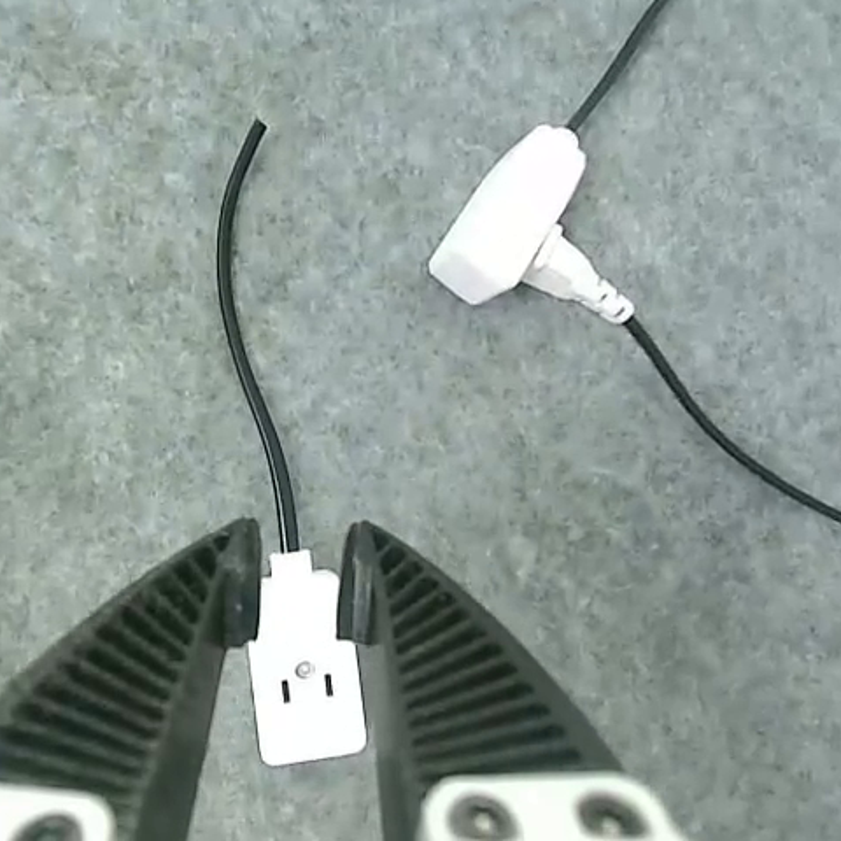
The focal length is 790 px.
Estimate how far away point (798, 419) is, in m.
0.266
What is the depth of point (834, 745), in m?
0.262
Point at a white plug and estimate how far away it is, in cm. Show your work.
Location: (307, 699)
Endpoints: (290, 553), (314, 759)
Span in the image = sqrt((314 - 290)^2 + (759 - 553)^2) = 207 px
Actual span: about 5.6 cm
Depth = focal length * actual span / span in the image = 790 * 5.6 / 207 = 21.4 cm
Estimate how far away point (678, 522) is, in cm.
25.7
